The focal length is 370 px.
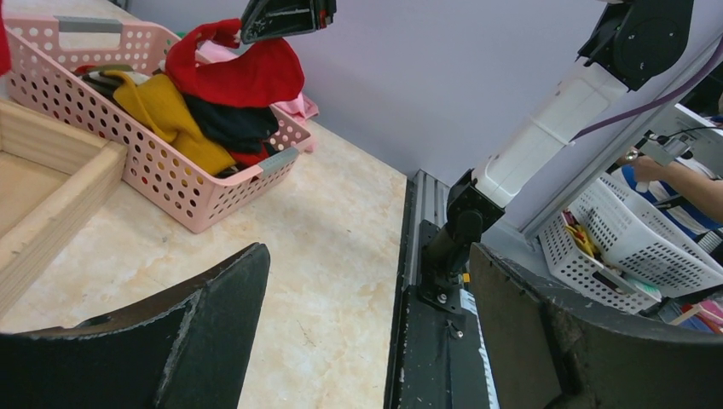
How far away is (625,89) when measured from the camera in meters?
0.391

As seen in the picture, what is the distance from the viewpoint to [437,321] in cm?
48.4

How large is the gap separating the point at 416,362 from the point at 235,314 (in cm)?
34.9

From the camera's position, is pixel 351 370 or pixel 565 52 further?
pixel 565 52

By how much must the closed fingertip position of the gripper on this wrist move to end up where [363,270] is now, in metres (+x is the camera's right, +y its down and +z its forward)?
(-0.005, 0.069, 0.342)

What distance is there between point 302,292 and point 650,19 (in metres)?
0.450

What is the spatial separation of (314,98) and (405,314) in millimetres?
536

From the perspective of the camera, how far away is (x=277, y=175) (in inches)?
19.69

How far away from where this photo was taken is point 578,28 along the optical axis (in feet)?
2.219

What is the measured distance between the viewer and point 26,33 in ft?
1.270

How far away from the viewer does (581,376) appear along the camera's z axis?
7.1 cm

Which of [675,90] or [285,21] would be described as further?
[675,90]

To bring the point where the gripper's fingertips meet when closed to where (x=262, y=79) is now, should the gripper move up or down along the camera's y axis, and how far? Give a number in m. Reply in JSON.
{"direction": "up", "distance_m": 0.158}

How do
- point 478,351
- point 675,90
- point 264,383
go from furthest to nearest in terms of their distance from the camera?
1. point 675,90
2. point 478,351
3. point 264,383

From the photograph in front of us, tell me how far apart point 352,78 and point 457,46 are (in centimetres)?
22.1

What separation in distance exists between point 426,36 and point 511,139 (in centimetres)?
35.6

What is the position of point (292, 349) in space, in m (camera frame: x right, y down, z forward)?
(-0.071, 0.139, 0.351)

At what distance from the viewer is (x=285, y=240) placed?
0.456m

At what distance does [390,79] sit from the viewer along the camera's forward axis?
77.0 centimetres

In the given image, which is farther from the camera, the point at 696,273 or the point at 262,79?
the point at 696,273

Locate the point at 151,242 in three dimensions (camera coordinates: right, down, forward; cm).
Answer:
(-21.1, 3.7, 35.7)

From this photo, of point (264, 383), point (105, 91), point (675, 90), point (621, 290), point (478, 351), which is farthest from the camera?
point (621, 290)

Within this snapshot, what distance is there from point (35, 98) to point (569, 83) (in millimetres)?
582

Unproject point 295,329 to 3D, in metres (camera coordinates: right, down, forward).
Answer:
(-0.072, 0.125, 0.368)

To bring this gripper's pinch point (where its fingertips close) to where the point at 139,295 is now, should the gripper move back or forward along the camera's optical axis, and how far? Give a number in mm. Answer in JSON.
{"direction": "forward", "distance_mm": 164}

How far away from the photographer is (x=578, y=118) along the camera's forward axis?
0.422 meters

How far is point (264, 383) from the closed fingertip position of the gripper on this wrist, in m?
0.229
